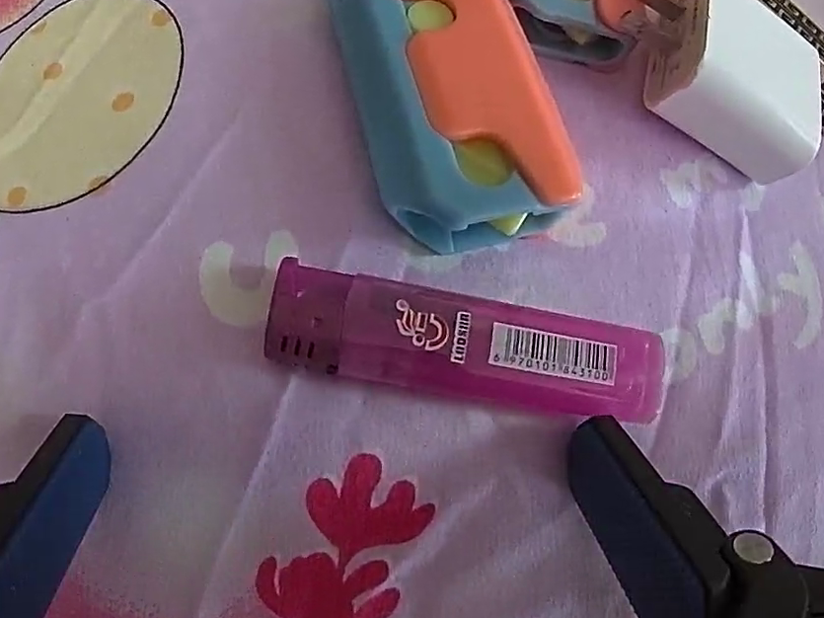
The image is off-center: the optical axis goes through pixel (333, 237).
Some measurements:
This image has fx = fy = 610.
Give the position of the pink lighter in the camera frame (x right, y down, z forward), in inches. 0.0, 0.5, 4.3
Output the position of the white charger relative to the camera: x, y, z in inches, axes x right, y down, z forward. 3.5, -1.6, 4.3
